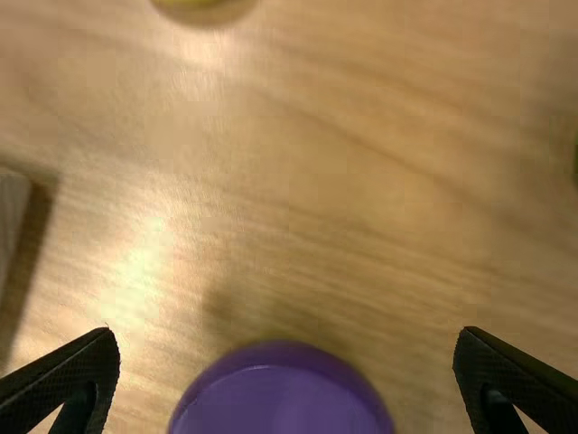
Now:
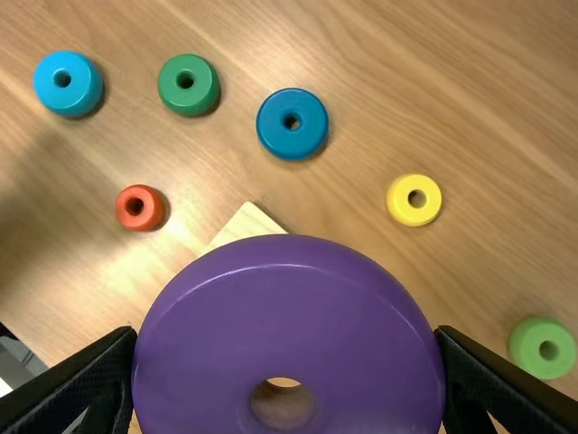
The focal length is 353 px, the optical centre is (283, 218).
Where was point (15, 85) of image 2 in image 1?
out of view
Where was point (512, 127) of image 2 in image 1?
out of view
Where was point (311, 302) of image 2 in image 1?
moved
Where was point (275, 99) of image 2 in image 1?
out of view
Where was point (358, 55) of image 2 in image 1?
out of view
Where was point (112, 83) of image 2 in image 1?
out of view
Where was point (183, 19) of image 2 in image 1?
out of view
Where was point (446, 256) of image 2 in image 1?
[334, 36]
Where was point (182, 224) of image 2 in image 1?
out of view
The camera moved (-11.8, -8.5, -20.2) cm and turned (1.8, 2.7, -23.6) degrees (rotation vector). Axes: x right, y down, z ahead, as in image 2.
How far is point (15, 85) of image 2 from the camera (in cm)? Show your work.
Match in image 1: out of view, so can't triangulate
Depth ≈ 35.3 cm
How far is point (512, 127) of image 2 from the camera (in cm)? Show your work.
Match in image 1: out of view, so can't triangulate
Depth ≈ 33.3 cm
